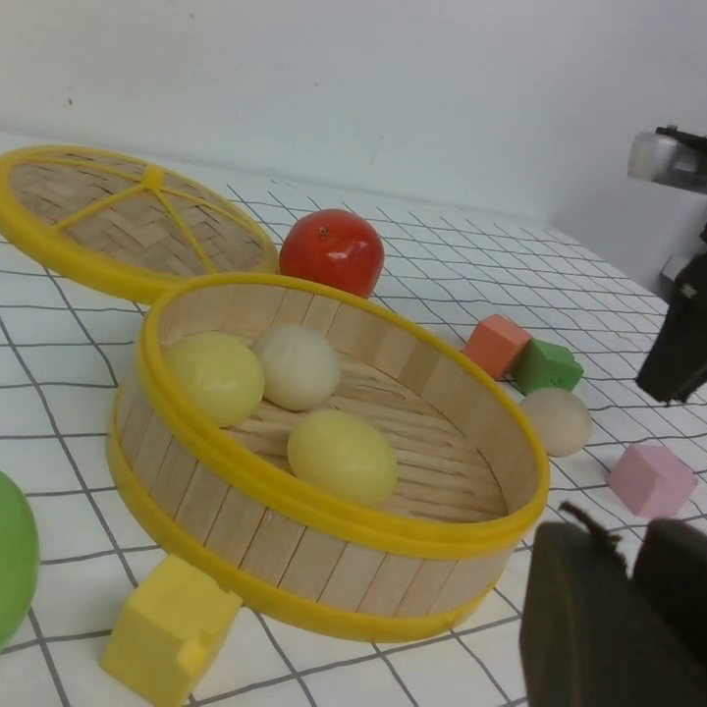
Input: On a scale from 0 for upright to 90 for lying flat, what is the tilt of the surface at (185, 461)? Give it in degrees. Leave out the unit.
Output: 2
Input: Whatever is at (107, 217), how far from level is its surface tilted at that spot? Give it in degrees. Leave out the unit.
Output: 13
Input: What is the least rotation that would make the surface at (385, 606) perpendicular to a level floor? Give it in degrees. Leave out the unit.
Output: 0
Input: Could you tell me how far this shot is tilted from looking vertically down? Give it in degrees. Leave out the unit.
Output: 65
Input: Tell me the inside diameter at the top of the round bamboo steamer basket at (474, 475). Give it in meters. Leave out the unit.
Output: 0.209
